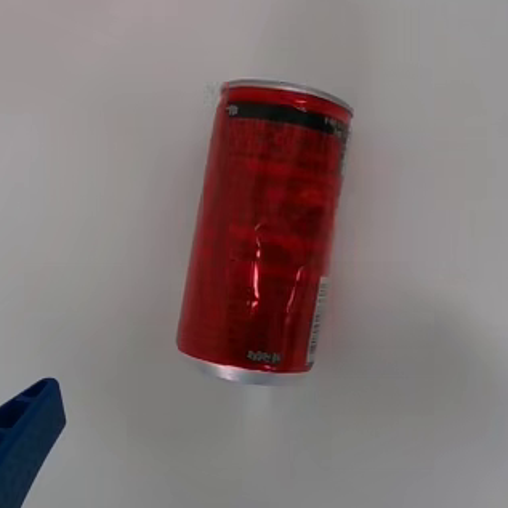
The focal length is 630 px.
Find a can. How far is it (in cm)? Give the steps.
Pixel: (266, 233)
Edge pixels: (240, 379), (288, 86)
Apparent span = sqrt((288 - 240)^2 + (379 - 86)^2) = 297 px
Real span: about 10.4 cm
Depth = focal length * real span / apparent span = 630 * 10.4 / 297 = 22.1 cm
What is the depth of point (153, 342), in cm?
27.6
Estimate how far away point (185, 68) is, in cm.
28.4
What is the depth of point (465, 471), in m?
0.228
